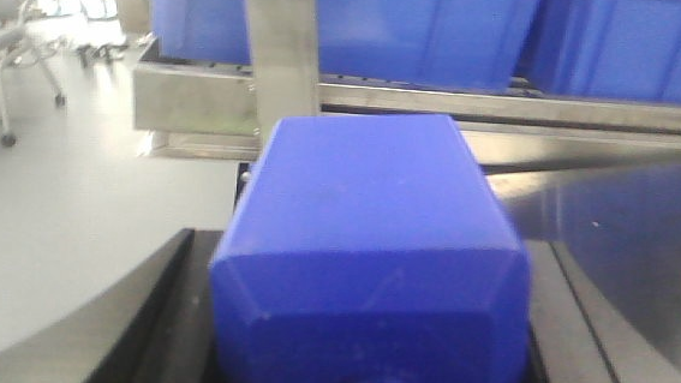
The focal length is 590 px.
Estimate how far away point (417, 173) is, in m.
0.095
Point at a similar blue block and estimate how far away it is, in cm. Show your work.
Location: (369, 234)
Edges: (211, 288), (529, 288)
Apparent span = 529 - 211 = 318 px
Actual span ~ 4.1 cm
Distance = focal length * actual span / apparent span = 590 * 4.1 / 318 = 7.6 cm
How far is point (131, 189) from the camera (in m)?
1.957
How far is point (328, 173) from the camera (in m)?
0.097
